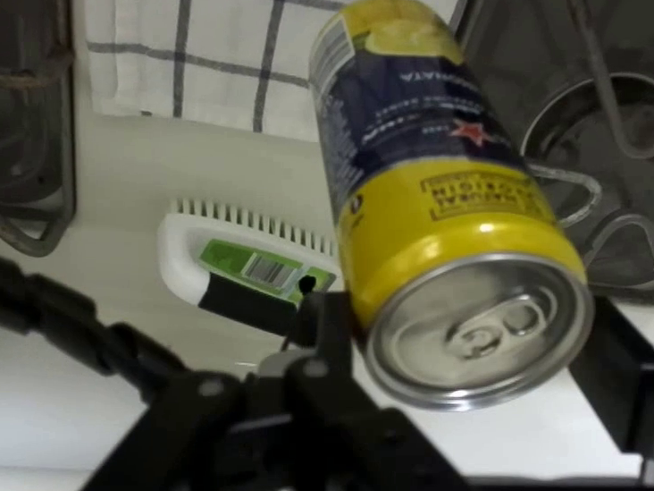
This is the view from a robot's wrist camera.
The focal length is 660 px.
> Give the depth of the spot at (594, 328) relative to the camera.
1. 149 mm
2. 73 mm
1
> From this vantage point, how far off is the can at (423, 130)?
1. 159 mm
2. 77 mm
1
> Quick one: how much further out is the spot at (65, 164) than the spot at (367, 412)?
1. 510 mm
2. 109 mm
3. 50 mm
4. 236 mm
4
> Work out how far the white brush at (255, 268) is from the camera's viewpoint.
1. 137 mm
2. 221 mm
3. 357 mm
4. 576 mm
3
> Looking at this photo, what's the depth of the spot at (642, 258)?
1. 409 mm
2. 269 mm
1
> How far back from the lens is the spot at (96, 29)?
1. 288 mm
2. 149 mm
1
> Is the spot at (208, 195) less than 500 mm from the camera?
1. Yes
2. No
1
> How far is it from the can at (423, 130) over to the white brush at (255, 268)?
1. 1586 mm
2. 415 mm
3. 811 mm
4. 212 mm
4
